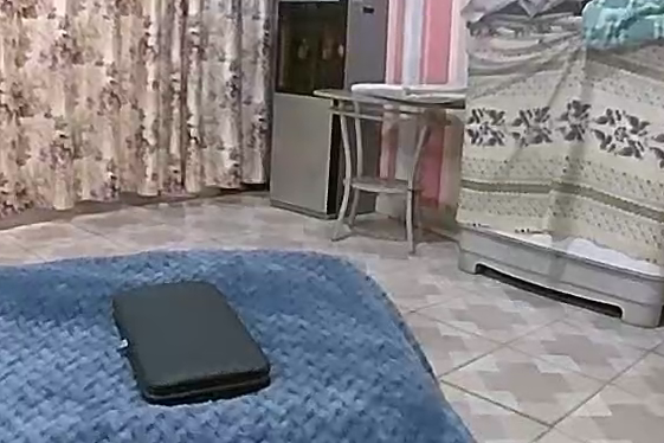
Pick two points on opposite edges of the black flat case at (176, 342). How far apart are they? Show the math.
Actual size ≈ 8.4 cm
Edges: (124, 350), (250, 332)
Size in pixels = √((250 - 124)² + (350 - 332)²) = 127 px
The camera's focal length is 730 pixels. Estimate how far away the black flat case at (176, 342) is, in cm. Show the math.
Depth = focal length · actual size / size in pixels = 730 · 8.4 / 127 = 48.3 cm
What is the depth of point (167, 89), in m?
2.916
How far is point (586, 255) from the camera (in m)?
2.006
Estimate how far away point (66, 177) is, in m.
2.783
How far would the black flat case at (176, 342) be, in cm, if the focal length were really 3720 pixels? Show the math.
Depth = focal length · actual size / size in pixels = 3720 · 8.4 / 127 = 246.0 cm
